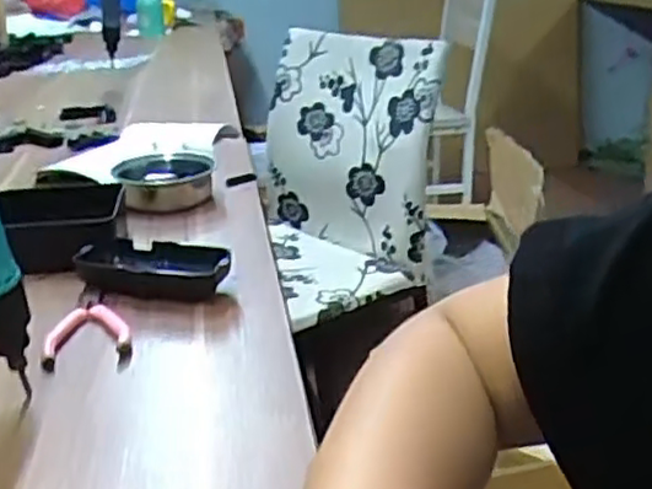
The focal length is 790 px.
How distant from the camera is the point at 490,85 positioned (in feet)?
8.313

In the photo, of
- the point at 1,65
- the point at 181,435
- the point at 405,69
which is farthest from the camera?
the point at 1,65

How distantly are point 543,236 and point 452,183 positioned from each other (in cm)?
224.5

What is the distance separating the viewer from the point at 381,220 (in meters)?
1.404

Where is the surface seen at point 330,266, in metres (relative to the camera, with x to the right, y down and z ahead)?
(0.009, 0.038, 1.402)

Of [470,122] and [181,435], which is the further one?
[470,122]

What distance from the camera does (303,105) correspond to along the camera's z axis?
4.902 feet

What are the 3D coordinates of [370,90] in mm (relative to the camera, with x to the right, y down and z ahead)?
(77, -270, 1386)

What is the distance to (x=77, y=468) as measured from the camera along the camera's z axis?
1.270 ft

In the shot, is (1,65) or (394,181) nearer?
(394,181)

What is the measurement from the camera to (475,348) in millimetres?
341

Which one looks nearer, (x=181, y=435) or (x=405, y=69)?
(x=181, y=435)

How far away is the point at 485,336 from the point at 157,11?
86.37 inches

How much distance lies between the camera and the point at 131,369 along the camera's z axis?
47.9 centimetres

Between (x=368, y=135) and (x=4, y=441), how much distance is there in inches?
41.84

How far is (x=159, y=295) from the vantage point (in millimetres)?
567

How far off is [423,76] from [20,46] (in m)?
0.938

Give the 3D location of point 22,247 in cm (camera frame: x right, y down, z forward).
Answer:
(-23.2, 0.2, 60.1)

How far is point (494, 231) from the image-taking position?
1.807 metres

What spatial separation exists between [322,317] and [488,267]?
53.9cm

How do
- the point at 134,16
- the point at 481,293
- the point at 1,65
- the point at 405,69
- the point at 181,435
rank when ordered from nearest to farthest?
1. the point at 481,293
2. the point at 181,435
3. the point at 405,69
4. the point at 1,65
5. the point at 134,16

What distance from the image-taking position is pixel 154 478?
38.1 cm

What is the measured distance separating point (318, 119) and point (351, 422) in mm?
1211
